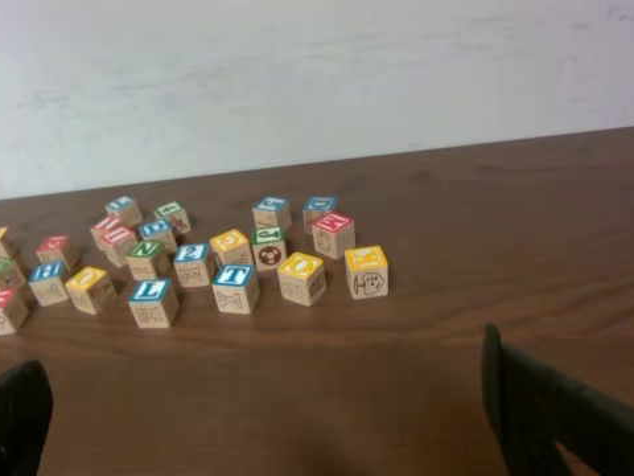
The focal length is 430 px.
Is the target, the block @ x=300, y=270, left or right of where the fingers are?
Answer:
Right, judging by the image.
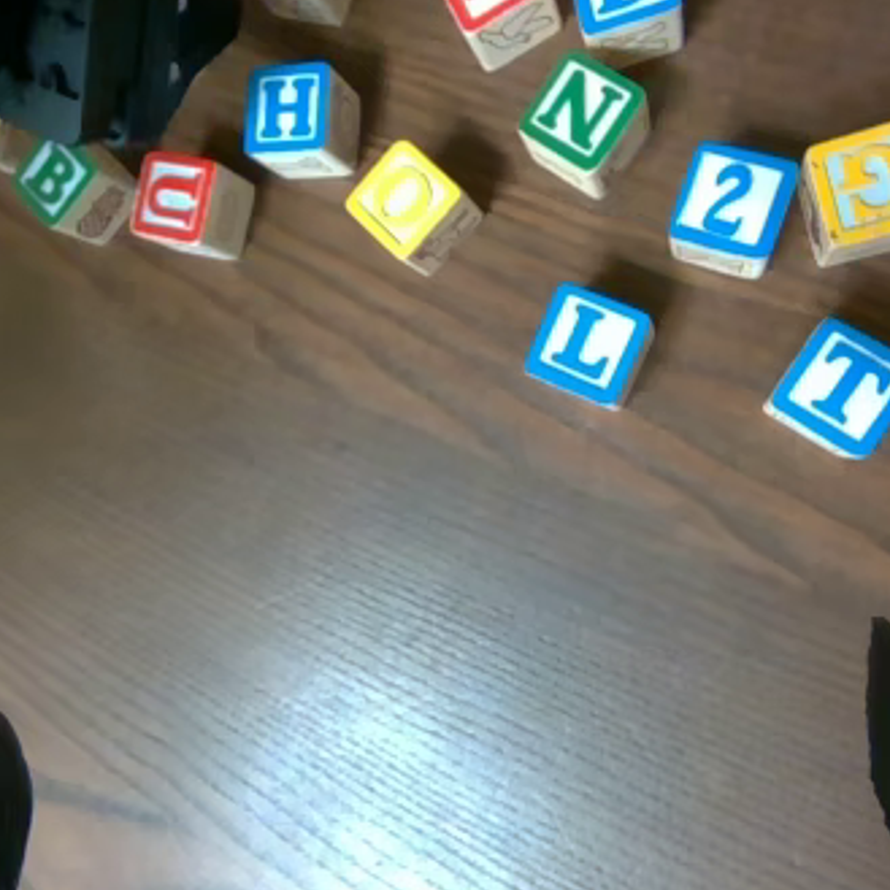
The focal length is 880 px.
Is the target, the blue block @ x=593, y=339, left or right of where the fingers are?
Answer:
Right, judging by the image.
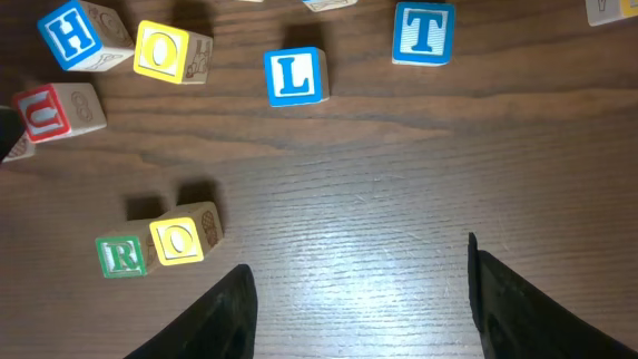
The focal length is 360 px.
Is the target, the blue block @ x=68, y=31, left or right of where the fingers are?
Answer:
Left, judging by the image.
